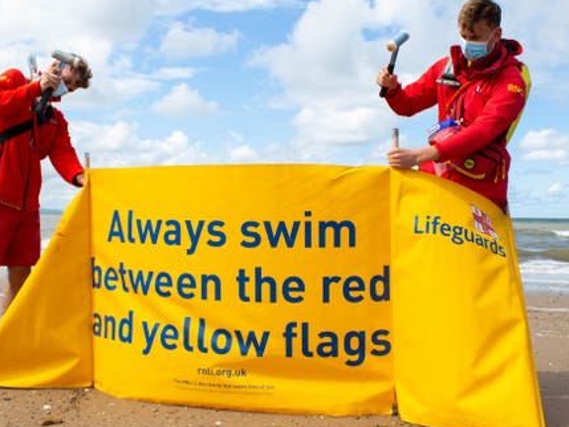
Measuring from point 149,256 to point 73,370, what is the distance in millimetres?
792

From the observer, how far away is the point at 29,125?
3.85 metres

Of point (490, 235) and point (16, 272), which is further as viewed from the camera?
point (16, 272)

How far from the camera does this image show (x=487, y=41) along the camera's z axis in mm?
3103

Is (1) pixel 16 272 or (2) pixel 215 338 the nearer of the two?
(2) pixel 215 338

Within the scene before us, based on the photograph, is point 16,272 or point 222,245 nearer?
point 222,245

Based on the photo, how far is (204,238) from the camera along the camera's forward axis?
3.20 m

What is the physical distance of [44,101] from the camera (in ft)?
12.6

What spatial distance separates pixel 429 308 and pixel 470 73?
1.19 metres

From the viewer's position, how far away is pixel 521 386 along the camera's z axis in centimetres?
286

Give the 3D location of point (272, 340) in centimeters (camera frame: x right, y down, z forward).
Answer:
(-6, 60, 313)

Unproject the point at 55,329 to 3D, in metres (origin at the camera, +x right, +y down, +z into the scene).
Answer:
(-1.24, 0.62, 3.50)

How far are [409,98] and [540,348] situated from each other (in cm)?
255

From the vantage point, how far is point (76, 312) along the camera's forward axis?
11.5 ft

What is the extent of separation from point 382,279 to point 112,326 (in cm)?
145

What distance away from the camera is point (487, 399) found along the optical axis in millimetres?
2879

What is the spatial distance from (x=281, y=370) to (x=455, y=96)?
162cm

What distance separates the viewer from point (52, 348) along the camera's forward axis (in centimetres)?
351

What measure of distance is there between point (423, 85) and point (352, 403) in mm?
1745

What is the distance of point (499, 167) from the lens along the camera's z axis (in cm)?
320

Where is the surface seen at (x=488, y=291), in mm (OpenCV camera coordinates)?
(911, 345, 2928)
